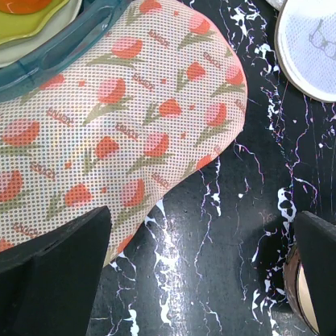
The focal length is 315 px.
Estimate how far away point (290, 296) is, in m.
0.331
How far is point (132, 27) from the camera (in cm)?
30.0
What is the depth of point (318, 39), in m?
0.429
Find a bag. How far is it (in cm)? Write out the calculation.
Location: (102, 142)
Edge pixels: (51, 79), (143, 219)
Apparent size = √((143 − 51)² + (219 − 79)²) = 168 px
Physical size ≈ 14.9 cm
Depth = focal length × physical size ÷ apparent size = 315 × 14.9 ÷ 168 = 27.9 cm
